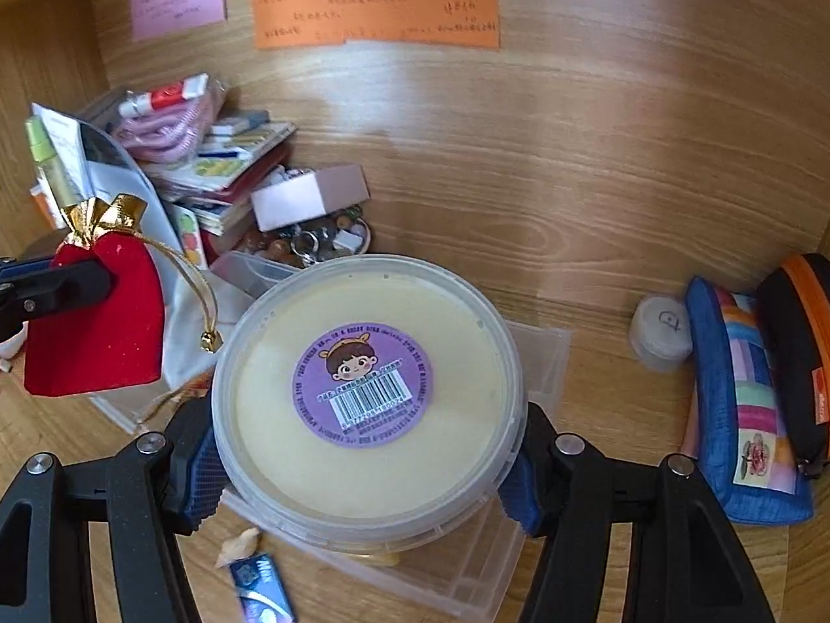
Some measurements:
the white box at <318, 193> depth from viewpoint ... 29.7 centimeters.
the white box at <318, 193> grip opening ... 3.5 centimeters.
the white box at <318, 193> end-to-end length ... 9.8 centimeters.
